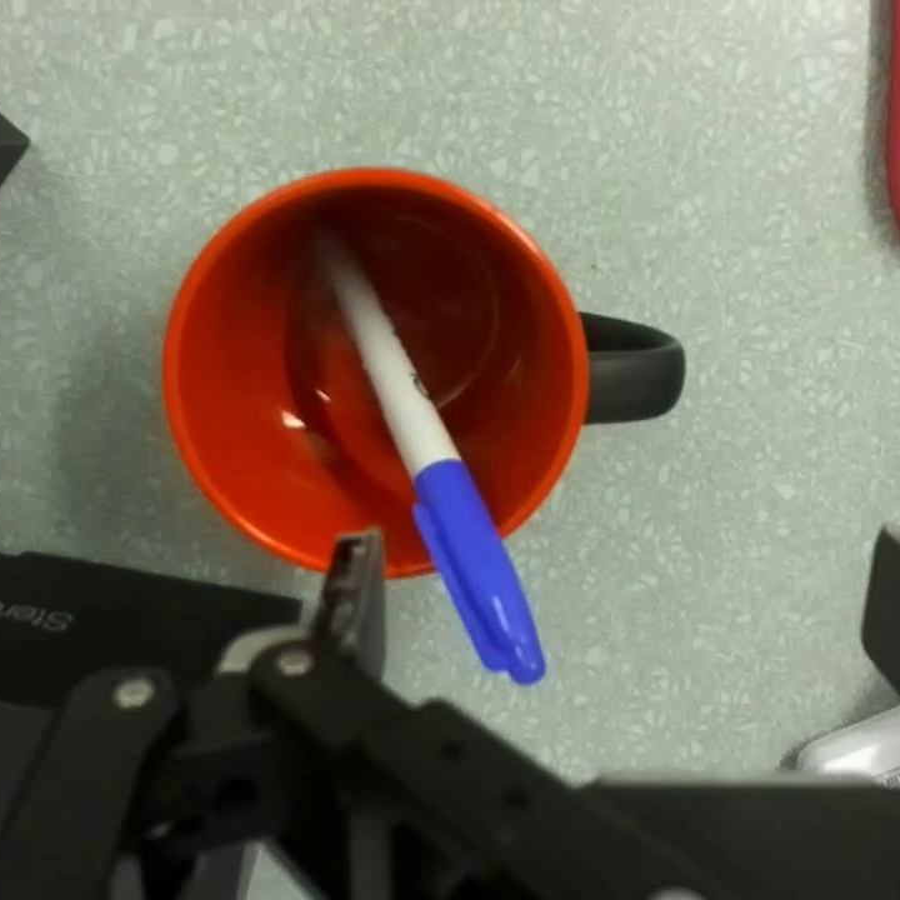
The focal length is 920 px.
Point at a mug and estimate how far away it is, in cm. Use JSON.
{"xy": [533, 366], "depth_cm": 22.9}
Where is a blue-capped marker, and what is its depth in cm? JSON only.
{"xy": [455, 523], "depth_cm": 18.6}
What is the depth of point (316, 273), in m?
0.251
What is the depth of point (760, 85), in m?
0.253
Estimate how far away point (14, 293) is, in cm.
27.2
